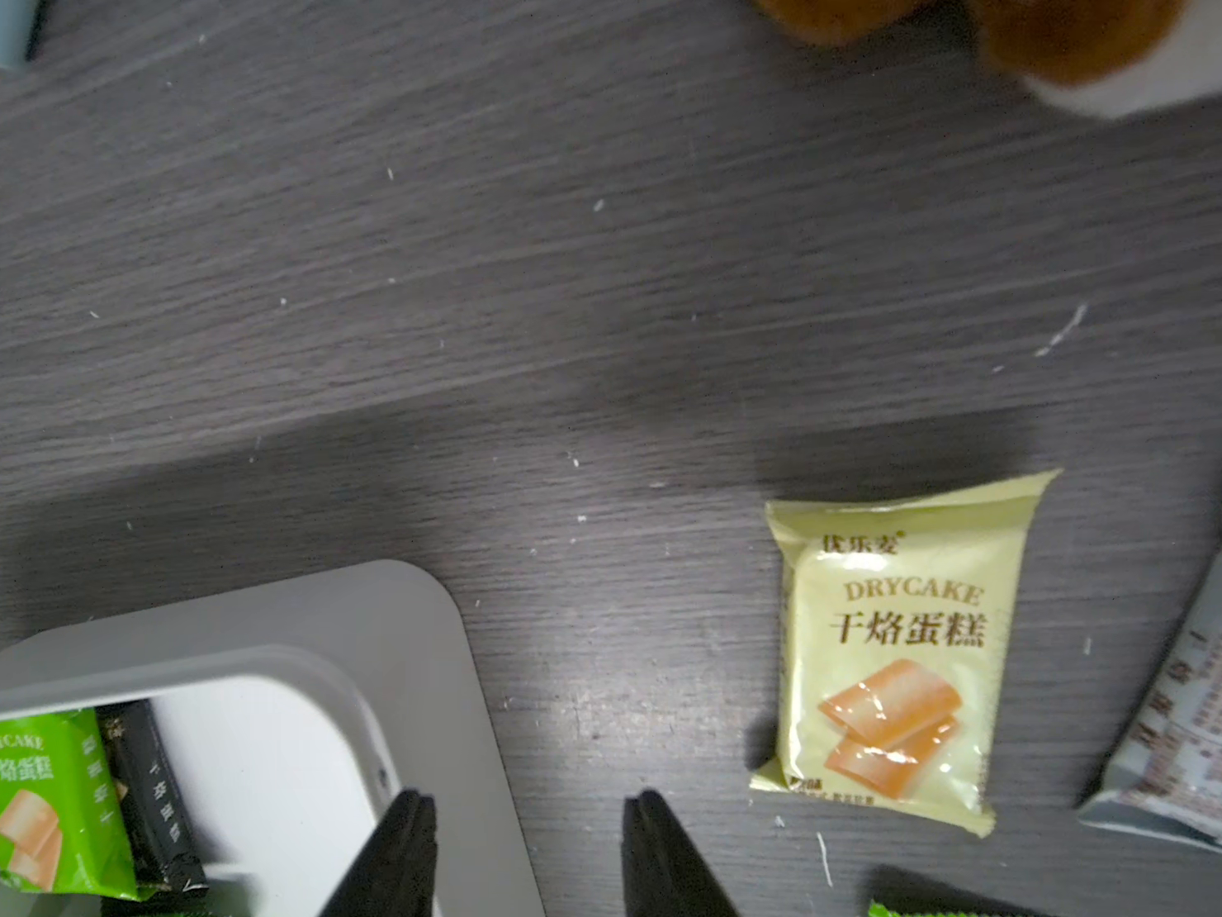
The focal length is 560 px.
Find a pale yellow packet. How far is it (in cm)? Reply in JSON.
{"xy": [898, 651], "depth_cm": 12.5}
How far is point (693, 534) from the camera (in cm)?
14.5
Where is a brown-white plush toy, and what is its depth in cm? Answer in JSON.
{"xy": [1060, 45], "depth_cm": 8.5}
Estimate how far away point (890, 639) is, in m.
0.125
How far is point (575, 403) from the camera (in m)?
0.144
